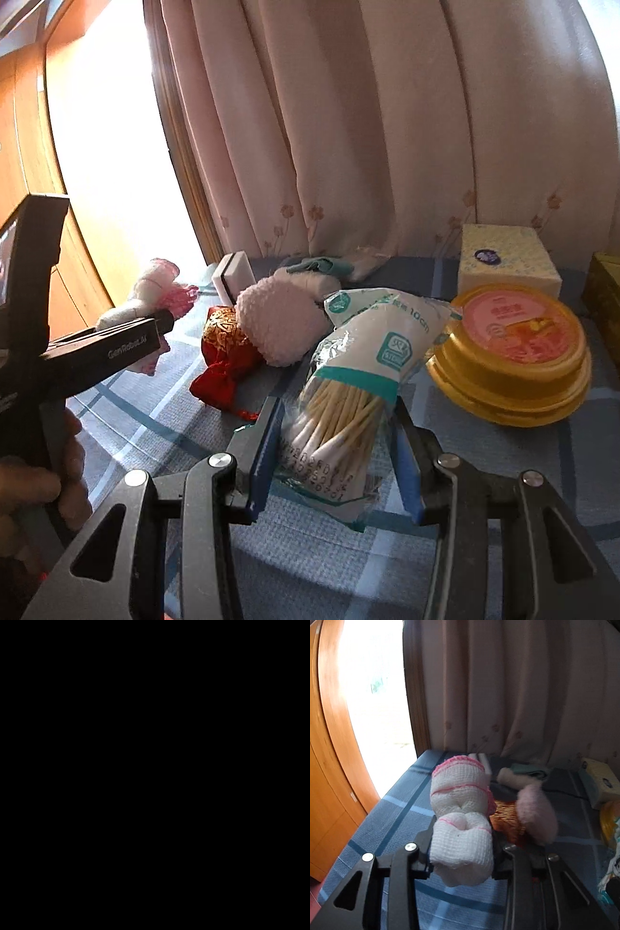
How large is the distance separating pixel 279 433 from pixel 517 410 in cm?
11.0

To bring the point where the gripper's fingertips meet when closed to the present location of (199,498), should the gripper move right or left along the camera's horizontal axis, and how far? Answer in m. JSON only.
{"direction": "left", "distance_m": 0.037}

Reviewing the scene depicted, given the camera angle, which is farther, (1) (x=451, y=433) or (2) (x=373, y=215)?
(2) (x=373, y=215)

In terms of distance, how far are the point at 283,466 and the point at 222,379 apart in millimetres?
126

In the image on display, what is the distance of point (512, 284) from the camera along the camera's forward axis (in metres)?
0.170

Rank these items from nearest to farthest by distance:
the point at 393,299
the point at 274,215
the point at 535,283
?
the point at 393,299, the point at 535,283, the point at 274,215

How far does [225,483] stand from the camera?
0.070 metres

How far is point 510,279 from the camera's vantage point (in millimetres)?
183

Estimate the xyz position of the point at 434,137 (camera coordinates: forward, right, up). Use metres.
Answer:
(0.244, 0.122, 0.177)

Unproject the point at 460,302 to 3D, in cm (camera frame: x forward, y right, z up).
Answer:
(16.8, 9.4, 0.6)

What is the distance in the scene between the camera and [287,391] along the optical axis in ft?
0.687

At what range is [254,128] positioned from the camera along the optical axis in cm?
30.7

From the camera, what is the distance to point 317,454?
0.088 metres

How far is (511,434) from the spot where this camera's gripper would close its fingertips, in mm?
109

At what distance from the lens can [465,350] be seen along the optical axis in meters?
0.135

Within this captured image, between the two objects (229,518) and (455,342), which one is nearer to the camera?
(229,518)

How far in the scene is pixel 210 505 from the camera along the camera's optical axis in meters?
0.057

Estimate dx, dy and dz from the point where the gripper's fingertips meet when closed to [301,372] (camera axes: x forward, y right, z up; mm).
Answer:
(94, -15, -4)

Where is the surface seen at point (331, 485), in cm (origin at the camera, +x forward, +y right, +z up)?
(8.5, 0.6, -5.8)

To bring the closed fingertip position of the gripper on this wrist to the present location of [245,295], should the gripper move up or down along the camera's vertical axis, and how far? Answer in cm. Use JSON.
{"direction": "up", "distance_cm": 5.5}

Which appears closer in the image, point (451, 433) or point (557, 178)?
point (451, 433)

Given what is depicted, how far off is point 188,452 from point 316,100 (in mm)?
343

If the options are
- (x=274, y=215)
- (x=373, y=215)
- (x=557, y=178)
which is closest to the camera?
(x=557, y=178)

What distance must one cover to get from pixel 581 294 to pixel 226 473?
334 millimetres

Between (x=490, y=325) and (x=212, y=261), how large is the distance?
49.1 centimetres

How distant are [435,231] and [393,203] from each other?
5.8 cm

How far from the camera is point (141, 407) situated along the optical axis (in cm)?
22.8
